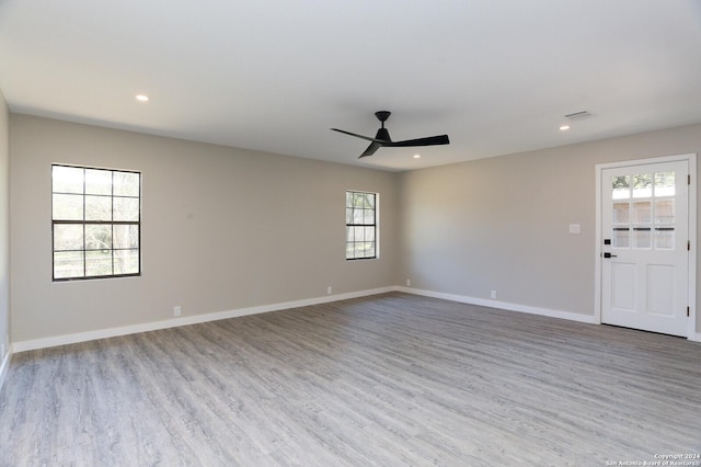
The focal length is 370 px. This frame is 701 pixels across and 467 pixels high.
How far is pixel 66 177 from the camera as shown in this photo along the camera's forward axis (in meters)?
4.33

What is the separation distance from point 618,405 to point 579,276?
9.74 feet

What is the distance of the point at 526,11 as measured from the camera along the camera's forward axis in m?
2.14

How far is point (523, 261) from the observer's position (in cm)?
595

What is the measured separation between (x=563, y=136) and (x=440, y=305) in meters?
3.15

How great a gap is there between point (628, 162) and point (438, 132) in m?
2.55

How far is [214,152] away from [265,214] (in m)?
1.19

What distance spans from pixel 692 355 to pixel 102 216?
6751 mm

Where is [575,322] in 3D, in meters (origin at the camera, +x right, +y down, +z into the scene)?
(3.15, 1.25, 5.24)

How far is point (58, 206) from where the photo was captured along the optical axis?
4266 mm

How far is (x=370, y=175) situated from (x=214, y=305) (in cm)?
379

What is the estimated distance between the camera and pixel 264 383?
3170 millimetres

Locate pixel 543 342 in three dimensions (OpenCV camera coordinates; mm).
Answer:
(2227, 1256, 4316)

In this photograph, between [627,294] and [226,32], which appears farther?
[627,294]

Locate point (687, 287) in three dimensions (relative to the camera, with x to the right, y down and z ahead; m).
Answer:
(4.03, 0.65, 4.48)

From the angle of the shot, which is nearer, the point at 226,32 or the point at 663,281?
the point at 226,32

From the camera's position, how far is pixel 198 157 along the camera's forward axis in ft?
17.2

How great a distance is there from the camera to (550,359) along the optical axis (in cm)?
377

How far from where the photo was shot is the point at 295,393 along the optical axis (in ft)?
9.79

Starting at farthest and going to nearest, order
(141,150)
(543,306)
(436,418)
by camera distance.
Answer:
(543,306)
(141,150)
(436,418)

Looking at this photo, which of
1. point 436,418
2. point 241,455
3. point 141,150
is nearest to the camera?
point 241,455

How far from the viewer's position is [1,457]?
2.14 meters

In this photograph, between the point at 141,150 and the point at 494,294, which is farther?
the point at 494,294
